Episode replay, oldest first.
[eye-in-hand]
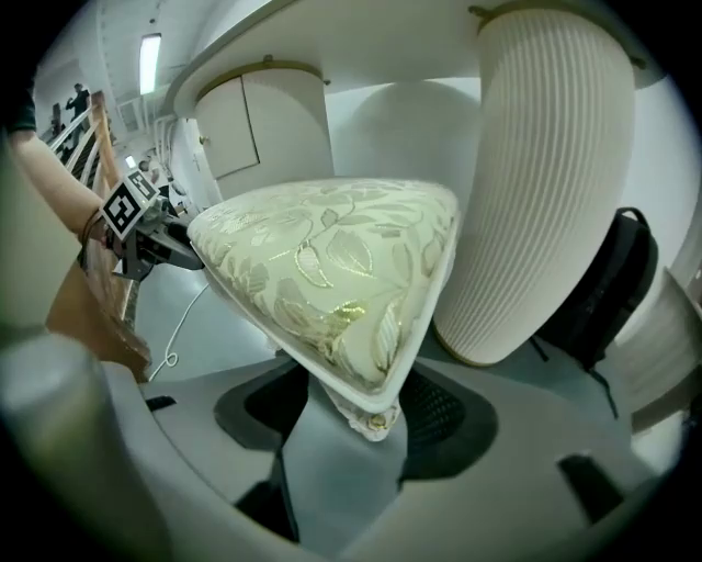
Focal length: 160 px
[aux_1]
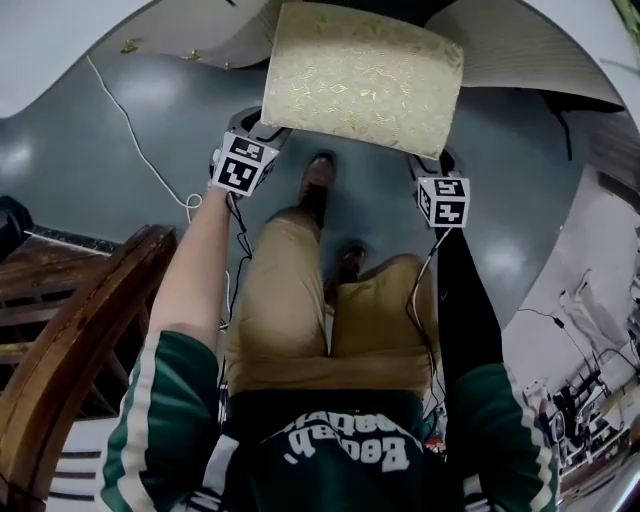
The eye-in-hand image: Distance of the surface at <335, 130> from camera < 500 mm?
no
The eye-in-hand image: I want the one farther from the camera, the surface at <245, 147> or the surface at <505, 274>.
That would be the surface at <245, 147>.
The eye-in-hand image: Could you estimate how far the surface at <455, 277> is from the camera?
Its depth is about 331 mm.
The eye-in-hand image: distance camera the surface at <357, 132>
576 mm.
